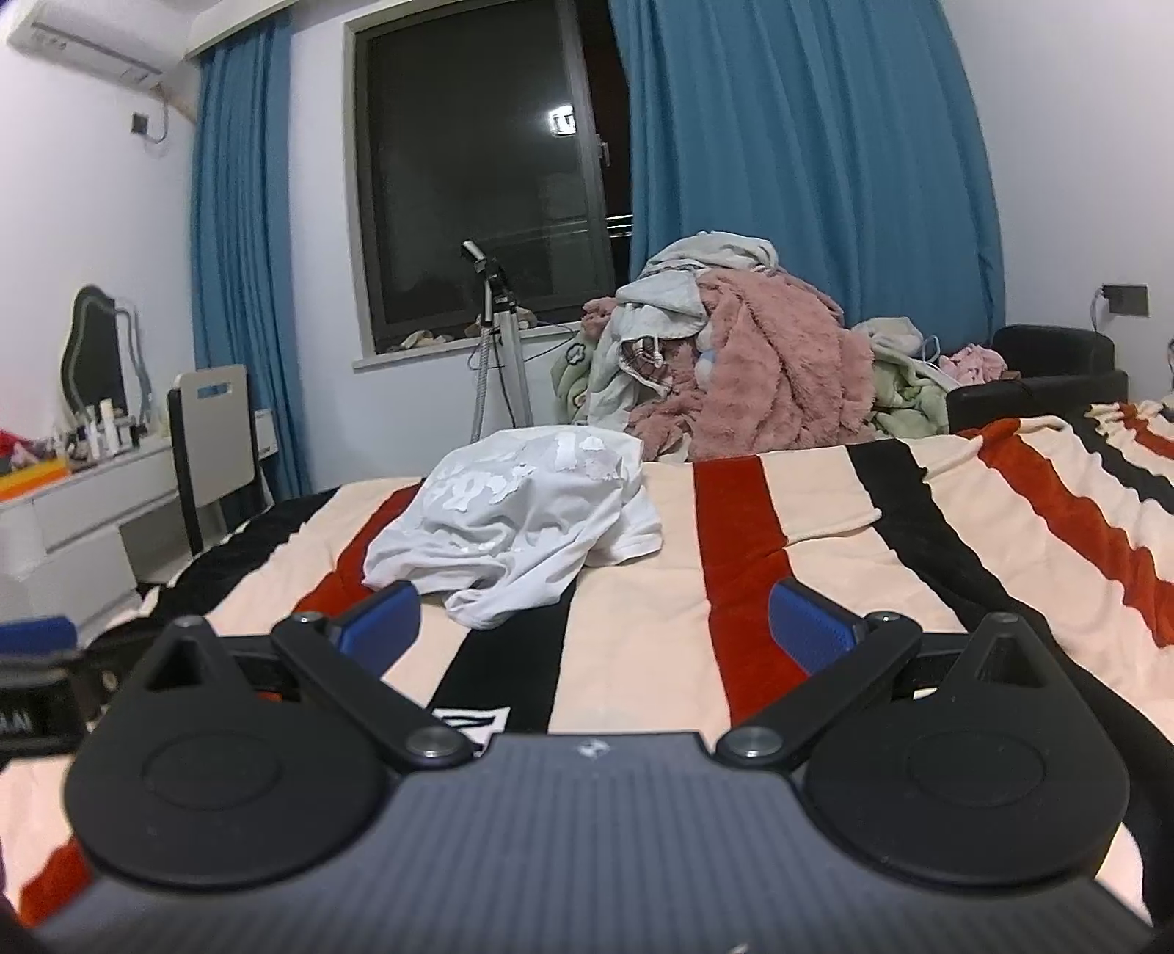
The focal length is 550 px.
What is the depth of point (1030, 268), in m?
1.414
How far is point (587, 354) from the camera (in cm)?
152.3
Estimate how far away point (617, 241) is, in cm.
185.3
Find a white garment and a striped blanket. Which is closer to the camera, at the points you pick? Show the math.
White garment: pixel (511, 514), depth ≈ 50.9 cm
Striped blanket: pixel (1041, 518), depth ≈ 44.4 cm
Comparison: 44.4 < 50.9
Closer: striped blanket
